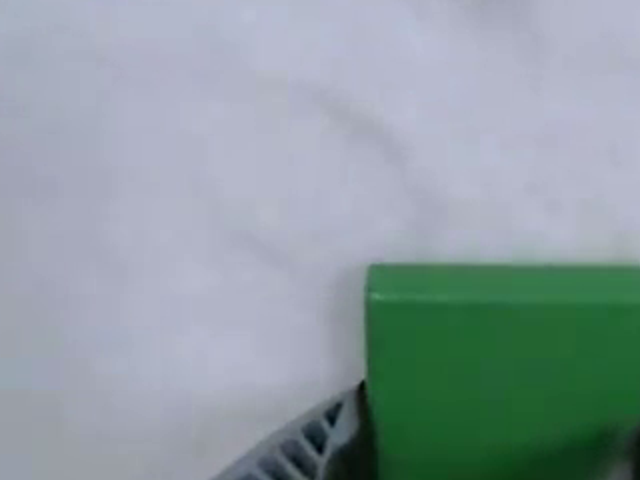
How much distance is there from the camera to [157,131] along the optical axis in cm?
11.1

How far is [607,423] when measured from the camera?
0.347ft

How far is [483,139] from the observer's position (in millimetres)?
104

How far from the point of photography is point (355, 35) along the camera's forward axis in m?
0.10

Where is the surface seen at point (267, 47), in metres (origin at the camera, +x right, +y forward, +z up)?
(-0.006, 0.105, 0.022)

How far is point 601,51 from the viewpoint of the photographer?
9.8 centimetres

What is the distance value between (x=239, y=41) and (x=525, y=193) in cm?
3.7

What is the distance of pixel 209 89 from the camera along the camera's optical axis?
108mm

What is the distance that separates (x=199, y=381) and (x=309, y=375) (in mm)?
15

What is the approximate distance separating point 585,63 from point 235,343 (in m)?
0.06

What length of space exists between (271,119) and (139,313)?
0.03 metres

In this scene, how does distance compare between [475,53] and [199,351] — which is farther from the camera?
[199,351]

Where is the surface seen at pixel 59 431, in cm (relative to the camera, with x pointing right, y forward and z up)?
(-3.5, 13.0, -2.6)

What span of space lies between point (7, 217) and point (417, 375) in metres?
0.06

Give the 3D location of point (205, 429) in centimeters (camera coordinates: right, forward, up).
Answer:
(-1.5, 12.5, -2.6)

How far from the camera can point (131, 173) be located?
0.372ft

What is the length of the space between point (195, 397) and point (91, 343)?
0.01 m

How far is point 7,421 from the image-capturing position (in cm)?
13.1

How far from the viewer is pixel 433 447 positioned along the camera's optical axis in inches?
4.40

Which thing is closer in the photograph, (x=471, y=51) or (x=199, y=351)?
(x=471, y=51)
